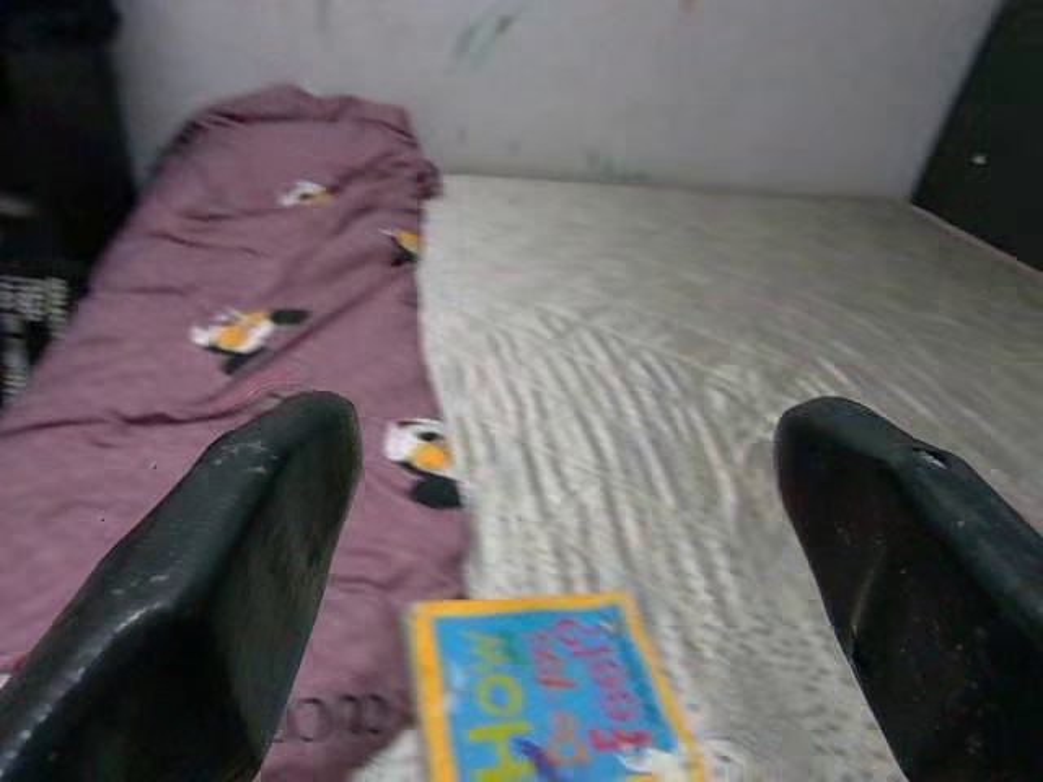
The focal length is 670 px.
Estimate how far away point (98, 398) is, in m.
0.660
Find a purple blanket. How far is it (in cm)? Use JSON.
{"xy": [255, 284], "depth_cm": 85.1}
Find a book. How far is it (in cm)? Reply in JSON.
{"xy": [538, 688], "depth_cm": 45.9}
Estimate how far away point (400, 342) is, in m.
0.798
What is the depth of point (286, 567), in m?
0.075
